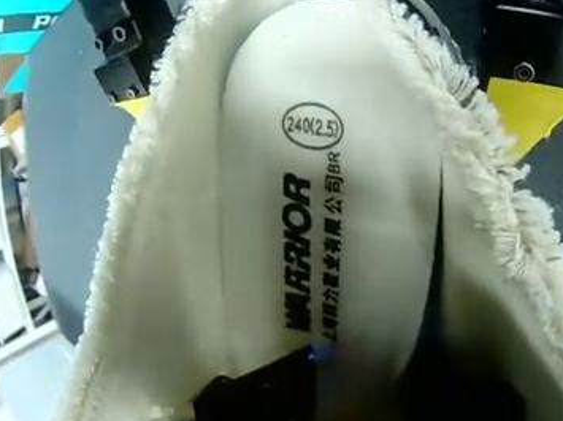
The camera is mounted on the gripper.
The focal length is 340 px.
the insole at (335, 209) z-depth: 9.1 centimetres.
straight-line distance the insole at (335, 209) to point (295, 91): 3.5 centimetres.
point (349, 171) depth from viewpoint: 8.8 centimetres.
